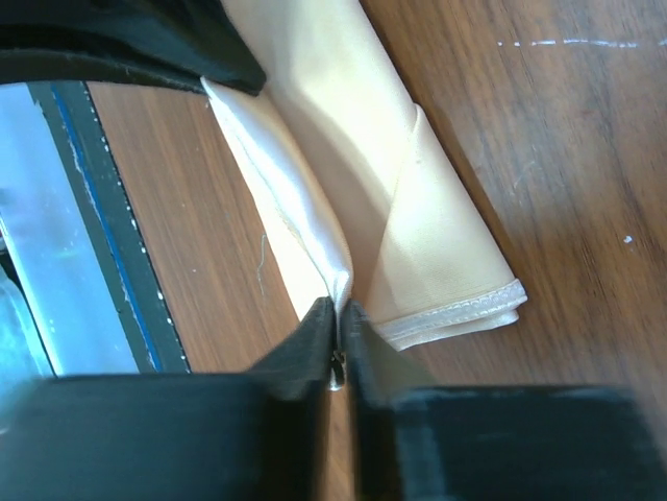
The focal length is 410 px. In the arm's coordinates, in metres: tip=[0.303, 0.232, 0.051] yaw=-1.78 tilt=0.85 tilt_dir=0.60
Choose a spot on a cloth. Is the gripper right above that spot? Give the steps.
Cloth: pixel (369, 214)
Going straight down, the gripper lands at: (372, 288)
Error right in the image ≈ -0.008 m
Error up in the image ≈ 0.028 m
Image right, in the arm's axes = (cos(yaw), sin(yaw)) = (cos(-1.78), sin(-1.78)) = (-0.208, -0.978)
Image up, in the arm's axes = (-sin(yaw), cos(yaw)) = (0.978, -0.208)
Move = error right · image right + error up · image up = -0.008 · (-0.208, -0.978) + 0.028 · (0.978, -0.208) = (0.029, 0.002) m
Target = tip + move = (0.303, 0.232) + (0.029, 0.002) = (0.332, 0.234) m
Distance to move = √(0.029² + 0.002²) = 0.029 m
Lined up (within 0.02 m)? 0.029 ≥ 0.02, so no
